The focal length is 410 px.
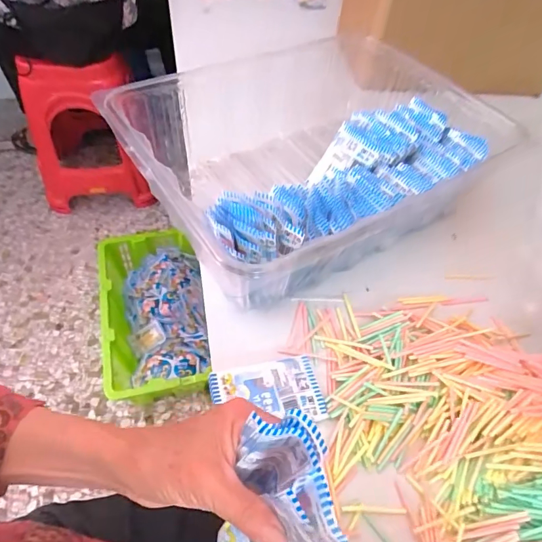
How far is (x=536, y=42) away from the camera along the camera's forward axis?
0.678 m

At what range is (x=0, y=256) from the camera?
1.246m

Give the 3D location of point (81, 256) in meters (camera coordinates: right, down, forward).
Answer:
(-0.587, -0.044, 1.282)

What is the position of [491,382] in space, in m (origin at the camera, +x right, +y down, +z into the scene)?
(0.222, 0.112, 0.415)

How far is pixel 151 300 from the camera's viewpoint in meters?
1.105

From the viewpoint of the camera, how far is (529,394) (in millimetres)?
399

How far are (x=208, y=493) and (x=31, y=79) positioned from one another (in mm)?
1191

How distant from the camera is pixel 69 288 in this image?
121.7 cm

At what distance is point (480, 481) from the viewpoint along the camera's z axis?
366 mm

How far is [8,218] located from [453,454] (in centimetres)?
146.8

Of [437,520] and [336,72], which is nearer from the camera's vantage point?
[437,520]

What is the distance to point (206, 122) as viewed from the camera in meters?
0.617

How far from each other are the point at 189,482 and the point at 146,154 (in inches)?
12.85

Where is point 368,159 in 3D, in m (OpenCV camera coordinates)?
(0.129, -0.148, 0.545)

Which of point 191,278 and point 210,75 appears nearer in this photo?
point 210,75

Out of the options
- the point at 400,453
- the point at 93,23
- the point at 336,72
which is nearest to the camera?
the point at 400,453

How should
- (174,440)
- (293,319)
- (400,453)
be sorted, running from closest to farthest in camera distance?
(174,440) < (400,453) < (293,319)

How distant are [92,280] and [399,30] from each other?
1019 millimetres

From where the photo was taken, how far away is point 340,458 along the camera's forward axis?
1.259 feet

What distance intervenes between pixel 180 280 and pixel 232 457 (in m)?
0.927

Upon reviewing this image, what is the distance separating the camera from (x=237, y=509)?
0.246 m

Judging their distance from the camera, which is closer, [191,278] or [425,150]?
[425,150]

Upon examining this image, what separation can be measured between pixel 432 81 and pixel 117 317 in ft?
2.764
